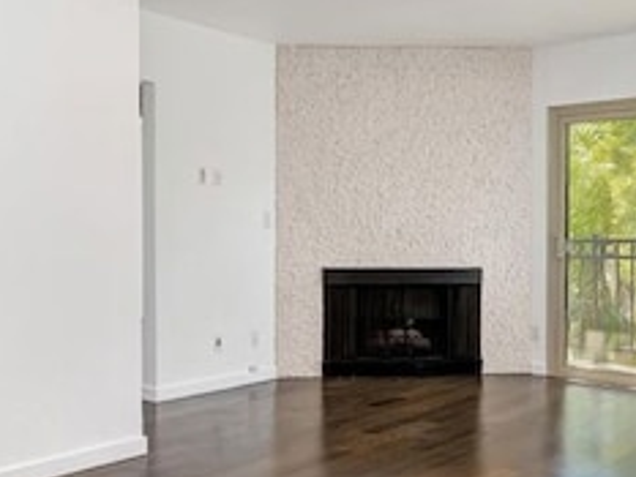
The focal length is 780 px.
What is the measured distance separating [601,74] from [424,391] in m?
2.69

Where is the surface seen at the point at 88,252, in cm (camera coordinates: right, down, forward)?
(-108, 6, 362)

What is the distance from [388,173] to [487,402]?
1.97 m

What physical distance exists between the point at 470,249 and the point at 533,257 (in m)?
0.49

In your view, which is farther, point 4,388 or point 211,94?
point 211,94

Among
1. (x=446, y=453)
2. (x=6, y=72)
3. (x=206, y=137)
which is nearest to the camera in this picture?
(x=6, y=72)

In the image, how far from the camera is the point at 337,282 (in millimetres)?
6112

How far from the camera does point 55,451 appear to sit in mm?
3488

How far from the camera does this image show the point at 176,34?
528 cm

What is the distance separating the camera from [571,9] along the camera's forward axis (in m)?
5.10

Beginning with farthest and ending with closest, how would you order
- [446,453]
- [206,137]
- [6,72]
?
1. [206,137]
2. [446,453]
3. [6,72]

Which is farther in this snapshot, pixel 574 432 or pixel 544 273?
pixel 544 273

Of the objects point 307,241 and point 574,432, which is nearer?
point 574,432

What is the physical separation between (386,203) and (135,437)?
303 cm

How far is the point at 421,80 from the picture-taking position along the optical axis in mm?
6186

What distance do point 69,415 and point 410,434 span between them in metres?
1.84

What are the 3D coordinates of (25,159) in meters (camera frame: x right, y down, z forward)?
(-1.28, -0.35, 3.37)

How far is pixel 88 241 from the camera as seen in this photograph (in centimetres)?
362

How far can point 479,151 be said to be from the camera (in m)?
6.19

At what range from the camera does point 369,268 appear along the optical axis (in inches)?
242

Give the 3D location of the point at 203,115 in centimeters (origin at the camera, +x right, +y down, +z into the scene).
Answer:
(-82, -86, 548)

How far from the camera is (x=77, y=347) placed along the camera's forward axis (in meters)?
3.58

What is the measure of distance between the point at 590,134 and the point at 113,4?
12.6ft
